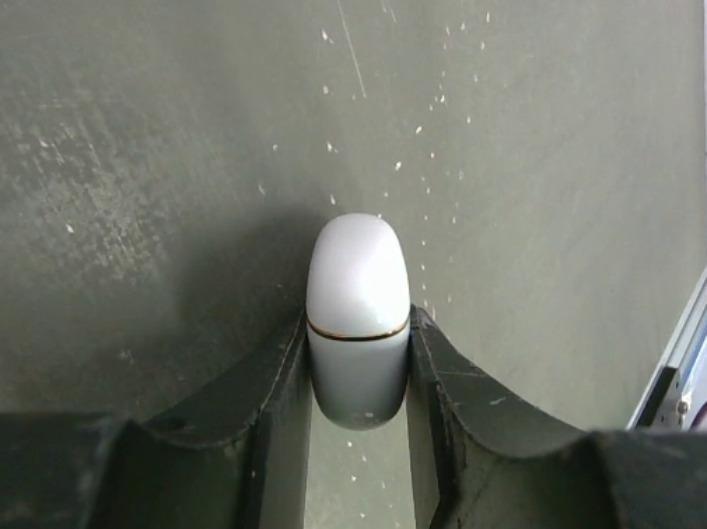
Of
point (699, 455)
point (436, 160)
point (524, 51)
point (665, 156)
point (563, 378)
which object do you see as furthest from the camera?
point (665, 156)

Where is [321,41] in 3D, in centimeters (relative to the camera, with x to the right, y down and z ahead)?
(-0.9, -6.0, 14.6)

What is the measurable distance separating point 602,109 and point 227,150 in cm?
24.1

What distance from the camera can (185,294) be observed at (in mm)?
127

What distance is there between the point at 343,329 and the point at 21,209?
66mm

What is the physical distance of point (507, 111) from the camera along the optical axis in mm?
221

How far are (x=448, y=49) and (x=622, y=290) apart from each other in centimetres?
23.5

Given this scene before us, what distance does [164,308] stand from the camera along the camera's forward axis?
4.86 inches

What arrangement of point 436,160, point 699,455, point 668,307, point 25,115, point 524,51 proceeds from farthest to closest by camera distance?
point 668,307
point 524,51
point 436,160
point 25,115
point 699,455

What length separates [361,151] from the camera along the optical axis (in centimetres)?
16.3

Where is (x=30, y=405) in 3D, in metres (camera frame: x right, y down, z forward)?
(-0.062, 0.027, 0.105)

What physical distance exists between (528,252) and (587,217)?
69 millimetres

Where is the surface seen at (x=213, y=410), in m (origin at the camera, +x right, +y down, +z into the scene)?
(-0.021, 0.022, 0.082)

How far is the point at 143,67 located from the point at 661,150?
1.227 ft

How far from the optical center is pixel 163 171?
11.9 centimetres

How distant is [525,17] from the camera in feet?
0.733

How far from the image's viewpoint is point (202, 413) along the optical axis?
81 millimetres

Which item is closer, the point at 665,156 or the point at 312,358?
the point at 312,358

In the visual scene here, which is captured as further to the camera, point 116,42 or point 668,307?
point 668,307

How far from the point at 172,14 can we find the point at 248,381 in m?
0.079

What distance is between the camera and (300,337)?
0.123 m

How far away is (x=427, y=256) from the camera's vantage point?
193 mm

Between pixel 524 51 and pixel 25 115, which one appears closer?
pixel 25 115
